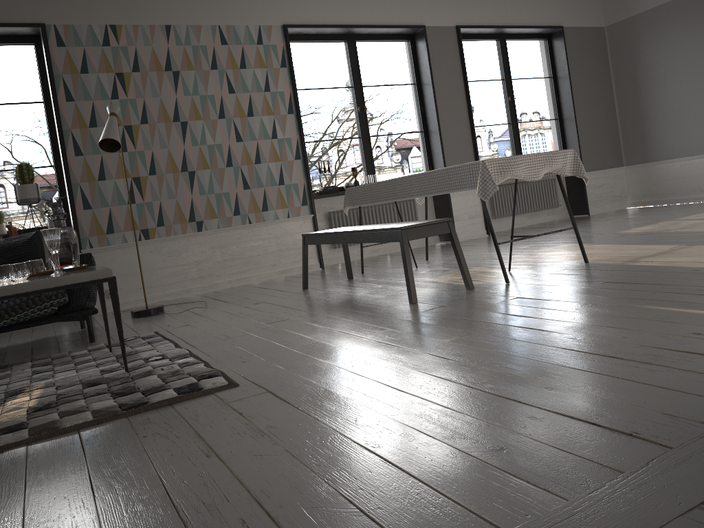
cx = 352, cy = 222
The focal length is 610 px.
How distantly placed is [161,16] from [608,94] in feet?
20.3

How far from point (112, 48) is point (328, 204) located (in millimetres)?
2722

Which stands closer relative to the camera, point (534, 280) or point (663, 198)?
point (534, 280)

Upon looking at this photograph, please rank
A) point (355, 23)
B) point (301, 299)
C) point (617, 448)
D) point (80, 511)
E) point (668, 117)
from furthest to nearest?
point (668, 117) > point (355, 23) > point (301, 299) > point (80, 511) > point (617, 448)

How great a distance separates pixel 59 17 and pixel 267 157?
2.26 metres

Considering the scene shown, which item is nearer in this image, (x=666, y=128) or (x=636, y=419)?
(x=636, y=419)

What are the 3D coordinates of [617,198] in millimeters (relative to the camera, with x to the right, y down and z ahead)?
(3786, -344, 8689)

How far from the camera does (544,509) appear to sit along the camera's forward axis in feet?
3.78

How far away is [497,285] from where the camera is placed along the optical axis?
3.77m

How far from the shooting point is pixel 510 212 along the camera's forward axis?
800cm

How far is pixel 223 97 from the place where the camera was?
20.1 feet

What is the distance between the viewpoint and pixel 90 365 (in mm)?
3127

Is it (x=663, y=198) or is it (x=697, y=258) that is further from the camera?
(x=663, y=198)

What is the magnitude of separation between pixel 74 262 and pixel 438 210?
500 centimetres

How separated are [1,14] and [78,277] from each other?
370 cm

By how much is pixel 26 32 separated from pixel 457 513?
18.8 ft

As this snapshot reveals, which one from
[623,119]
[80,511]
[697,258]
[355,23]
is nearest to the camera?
[80,511]

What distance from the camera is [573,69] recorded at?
842 centimetres

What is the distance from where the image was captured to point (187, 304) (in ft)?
17.2

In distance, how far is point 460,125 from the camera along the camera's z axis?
24.5ft

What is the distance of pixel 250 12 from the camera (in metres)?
6.28

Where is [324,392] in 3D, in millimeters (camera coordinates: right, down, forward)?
(-93, 584, 2094)

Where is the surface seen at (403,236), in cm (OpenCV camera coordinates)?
(31, 8, 363)
